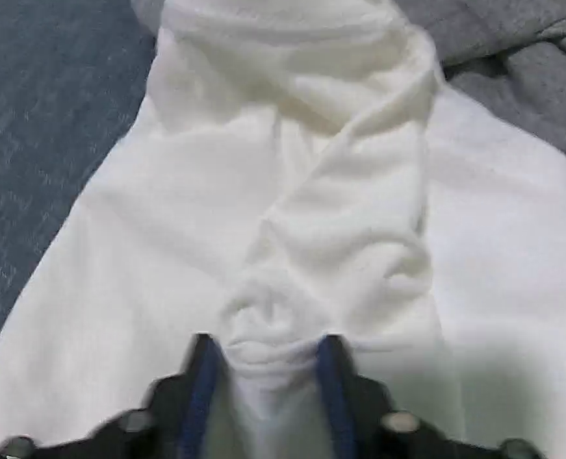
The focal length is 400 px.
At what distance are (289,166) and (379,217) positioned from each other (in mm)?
34

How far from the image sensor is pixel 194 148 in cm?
13.4

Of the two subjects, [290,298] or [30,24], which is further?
[30,24]

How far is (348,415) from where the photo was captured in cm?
7.7

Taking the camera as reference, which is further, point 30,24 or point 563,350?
point 30,24

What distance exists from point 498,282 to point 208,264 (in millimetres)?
94

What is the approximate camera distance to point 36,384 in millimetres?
107

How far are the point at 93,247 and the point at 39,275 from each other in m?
0.025

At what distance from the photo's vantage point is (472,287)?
0.115 metres

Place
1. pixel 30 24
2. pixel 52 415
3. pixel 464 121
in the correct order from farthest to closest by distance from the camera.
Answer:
1. pixel 30 24
2. pixel 464 121
3. pixel 52 415

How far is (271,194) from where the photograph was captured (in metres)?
0.127

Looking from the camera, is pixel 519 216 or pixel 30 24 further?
pixel 30 24

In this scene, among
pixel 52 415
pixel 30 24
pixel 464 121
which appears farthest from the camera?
pixel 30 24

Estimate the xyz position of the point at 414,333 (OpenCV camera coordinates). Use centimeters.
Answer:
(3.8, 3.0, 10.9)

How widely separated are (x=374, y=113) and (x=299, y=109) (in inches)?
1.00

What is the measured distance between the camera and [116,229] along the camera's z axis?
12.9 cm

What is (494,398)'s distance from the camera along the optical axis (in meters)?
0.103

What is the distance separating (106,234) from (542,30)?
0.725ft

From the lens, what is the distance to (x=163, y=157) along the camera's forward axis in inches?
5.30

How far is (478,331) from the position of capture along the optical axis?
11.0 centimetres

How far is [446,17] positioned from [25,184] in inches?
8.27

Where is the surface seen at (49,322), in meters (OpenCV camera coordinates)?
(-0.080, 0.032, 0.117)

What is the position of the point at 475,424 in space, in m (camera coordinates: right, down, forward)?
(0.059, 0.059, 0.101)
